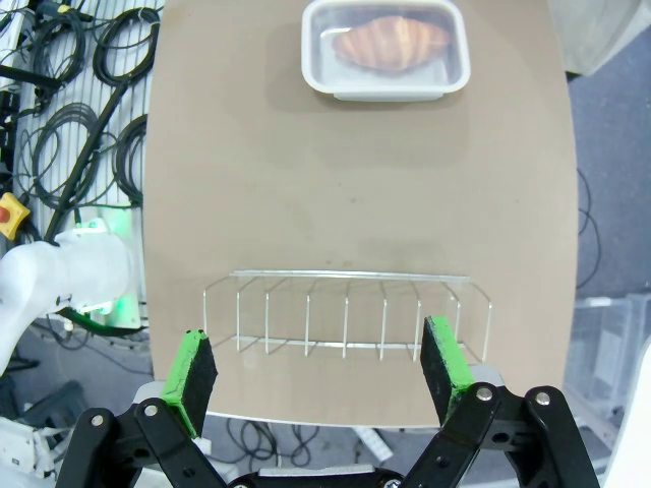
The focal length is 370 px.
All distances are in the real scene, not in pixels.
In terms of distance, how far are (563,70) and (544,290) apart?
30.9cm

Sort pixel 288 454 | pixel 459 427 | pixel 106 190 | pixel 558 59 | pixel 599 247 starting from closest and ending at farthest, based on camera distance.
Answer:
pixel 459 427, pixel 558 59, pixel 106 190, pixel 599 247, pixel 288 454

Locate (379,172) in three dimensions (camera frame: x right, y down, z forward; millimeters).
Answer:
(66, -97, 442)

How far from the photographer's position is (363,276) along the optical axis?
0.450 metres

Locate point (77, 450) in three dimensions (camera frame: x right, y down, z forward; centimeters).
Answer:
(-6.3, 5.1, 6.9)

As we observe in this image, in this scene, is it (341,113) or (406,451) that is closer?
(341,113)

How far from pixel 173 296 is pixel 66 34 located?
730 mm

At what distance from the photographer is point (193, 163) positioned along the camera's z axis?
469mm

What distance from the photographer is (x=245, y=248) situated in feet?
1.534

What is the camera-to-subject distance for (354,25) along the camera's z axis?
40.9cm

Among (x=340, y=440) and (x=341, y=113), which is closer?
(x=341, y=113)

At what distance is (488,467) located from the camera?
1370 mm

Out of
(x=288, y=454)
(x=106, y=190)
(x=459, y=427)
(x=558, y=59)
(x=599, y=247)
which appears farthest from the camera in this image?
(x=288, y=454)

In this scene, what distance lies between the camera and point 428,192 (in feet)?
1.433

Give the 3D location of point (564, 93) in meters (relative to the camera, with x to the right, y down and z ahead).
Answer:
(0.328, -0.218, 0.402)

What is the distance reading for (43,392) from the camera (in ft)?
5.215

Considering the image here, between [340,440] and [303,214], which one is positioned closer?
[303,214]

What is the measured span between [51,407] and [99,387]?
323 millimetres

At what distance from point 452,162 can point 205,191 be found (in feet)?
1.044

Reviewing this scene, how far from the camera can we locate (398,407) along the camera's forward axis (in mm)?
457

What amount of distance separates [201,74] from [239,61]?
58mm

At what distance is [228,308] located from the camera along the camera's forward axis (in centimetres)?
47.5

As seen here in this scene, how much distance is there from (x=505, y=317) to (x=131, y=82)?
0.762 m
